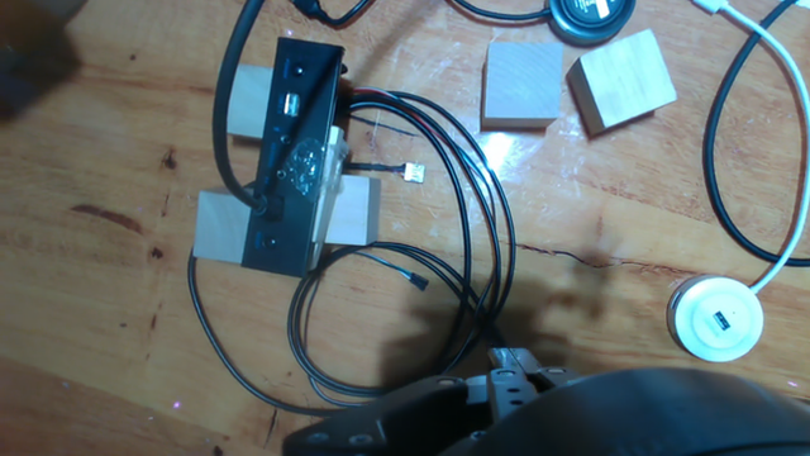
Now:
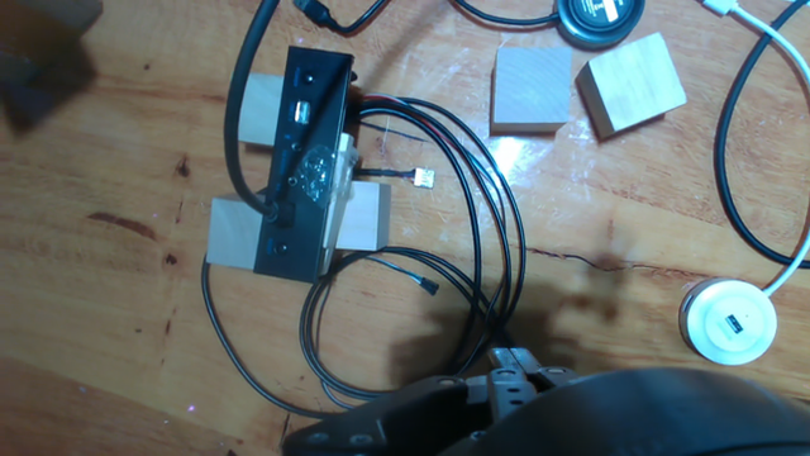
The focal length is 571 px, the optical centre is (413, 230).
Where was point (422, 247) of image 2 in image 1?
[411, 242]
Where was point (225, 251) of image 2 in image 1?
[213, 245]
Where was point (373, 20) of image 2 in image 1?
[364, 13]
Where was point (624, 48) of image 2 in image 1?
[615, 45]
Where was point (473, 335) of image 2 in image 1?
[462, 331]
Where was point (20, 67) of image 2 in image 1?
[3, 56]
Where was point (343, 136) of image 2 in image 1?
[333, 129]
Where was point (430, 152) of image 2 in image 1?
[421, 147]
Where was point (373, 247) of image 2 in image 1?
[363, 242]
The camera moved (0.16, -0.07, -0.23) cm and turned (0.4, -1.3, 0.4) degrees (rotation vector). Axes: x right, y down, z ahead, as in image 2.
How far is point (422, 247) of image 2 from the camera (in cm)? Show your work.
In image 1: (411, 242)
Lens distortion: small
Without the rotation = (411, 242) rotated by (-0.4, 1.3, -0.4) degrees = (424, 246)
Disparity in x = 424 - 422 = 2 px, too small to triangulate
Estimated depth ≈ 44.1 cm
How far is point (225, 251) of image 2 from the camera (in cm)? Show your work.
In image 1: (213, 245)
Lens distortion: small
Without the rotation = (213, 245) rotated by (-0.4, 1.3, -0.4) degrees = (228, 250)
Disparity in x = 228 - 225 = 3 px, too small to triangulate
Estimated depth ≈ 40.3 cm
